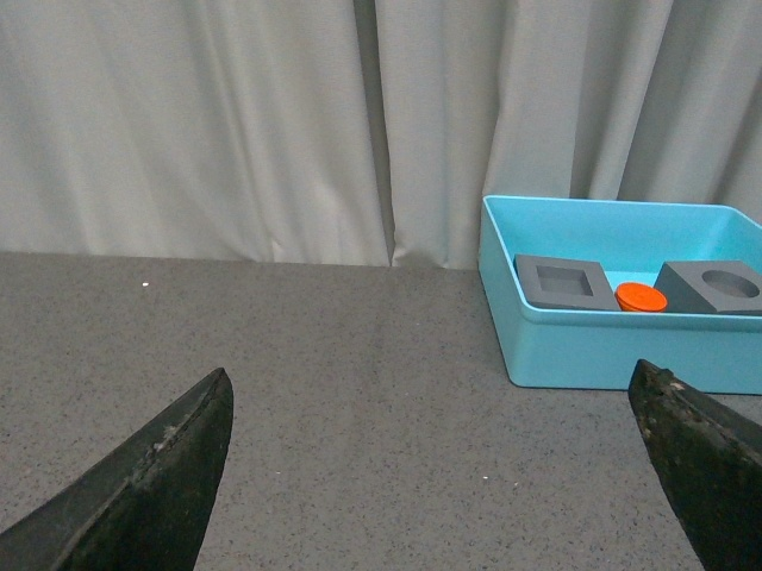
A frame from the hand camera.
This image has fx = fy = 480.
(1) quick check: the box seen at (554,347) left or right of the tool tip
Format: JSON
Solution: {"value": "right"}
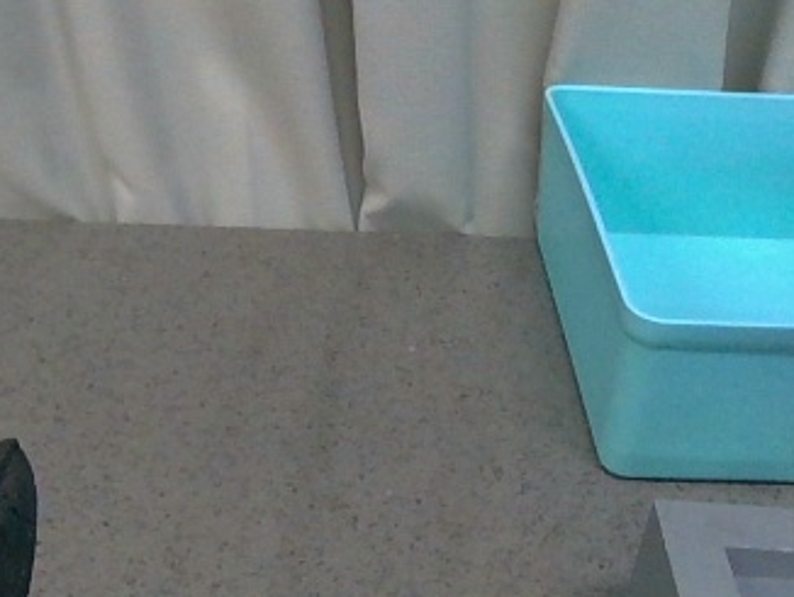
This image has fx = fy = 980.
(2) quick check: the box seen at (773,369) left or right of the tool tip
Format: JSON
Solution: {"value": "right"}
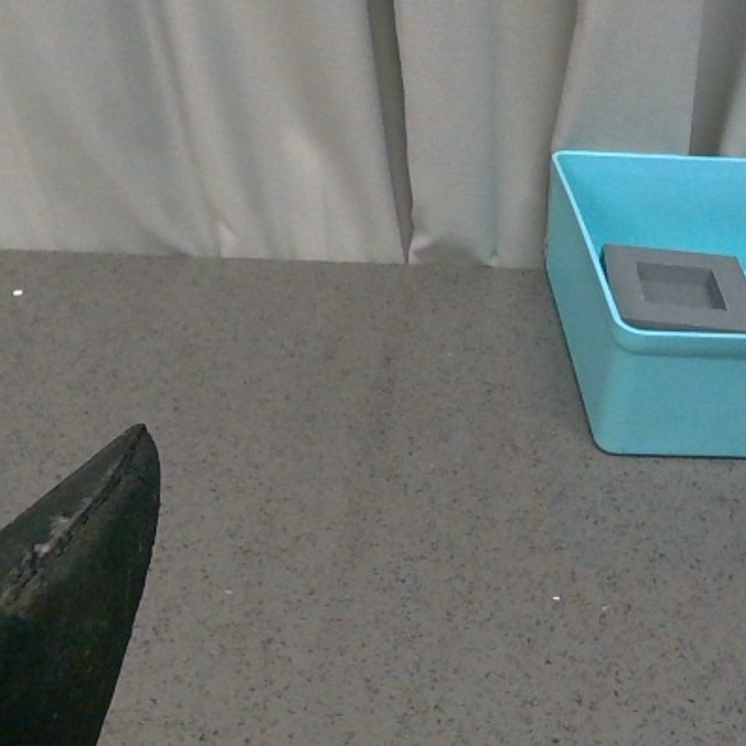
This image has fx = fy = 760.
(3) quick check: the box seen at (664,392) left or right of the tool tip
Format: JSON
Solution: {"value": "right"}
